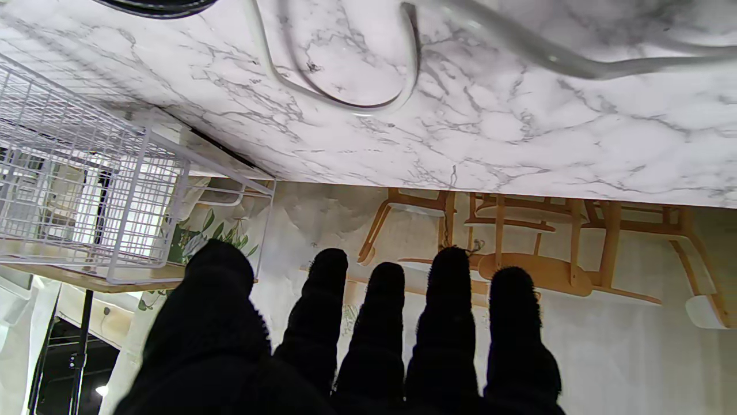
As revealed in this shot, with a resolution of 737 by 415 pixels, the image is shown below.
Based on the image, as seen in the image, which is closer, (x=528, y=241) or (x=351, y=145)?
(x=351, y=145)

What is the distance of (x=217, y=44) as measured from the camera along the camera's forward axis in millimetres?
191

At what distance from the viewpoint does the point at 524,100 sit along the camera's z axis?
193 mm

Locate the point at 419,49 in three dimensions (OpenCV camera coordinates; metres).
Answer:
(0.030, -0.090, 0.165)

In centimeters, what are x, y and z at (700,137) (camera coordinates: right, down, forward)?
(21.6, -5.3, 19.6)

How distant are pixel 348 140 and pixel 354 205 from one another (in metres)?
0.419

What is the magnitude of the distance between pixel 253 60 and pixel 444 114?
135 mm

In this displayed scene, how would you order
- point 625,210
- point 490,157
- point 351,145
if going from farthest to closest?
1. point 625,210
2. point 351,145
3. point 490,157

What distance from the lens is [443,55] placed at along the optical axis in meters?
0.166

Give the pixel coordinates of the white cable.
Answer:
(372, 110)

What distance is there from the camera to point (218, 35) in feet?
0.600

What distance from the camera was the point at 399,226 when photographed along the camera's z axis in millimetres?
675

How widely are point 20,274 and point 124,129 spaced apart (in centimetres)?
161.2

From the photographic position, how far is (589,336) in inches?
19.35

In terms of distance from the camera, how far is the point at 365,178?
1.488 feet

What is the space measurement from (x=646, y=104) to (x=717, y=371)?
1.657 feet

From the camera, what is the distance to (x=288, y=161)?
433mm

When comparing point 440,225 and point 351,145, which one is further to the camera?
point 440,225
